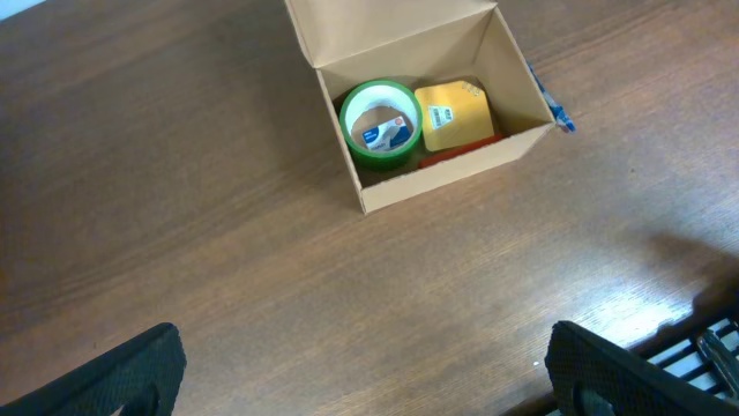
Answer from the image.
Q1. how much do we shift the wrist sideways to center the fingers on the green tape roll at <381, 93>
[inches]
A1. right 0.5 inches

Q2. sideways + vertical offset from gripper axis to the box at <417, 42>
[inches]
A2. right 1.8 inches, up 2.2 inches

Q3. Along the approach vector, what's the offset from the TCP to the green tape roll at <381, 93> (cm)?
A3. ~36.7 centimeters

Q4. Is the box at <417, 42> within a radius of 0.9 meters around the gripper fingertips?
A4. yes

